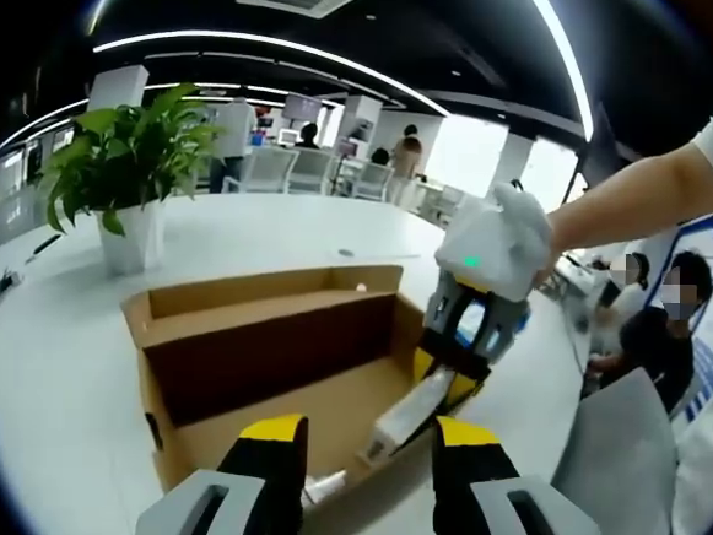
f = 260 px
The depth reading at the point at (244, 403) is 8.7 in.
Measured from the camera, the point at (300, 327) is 9.7 in away.
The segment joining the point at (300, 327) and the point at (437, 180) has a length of 230.4 in.
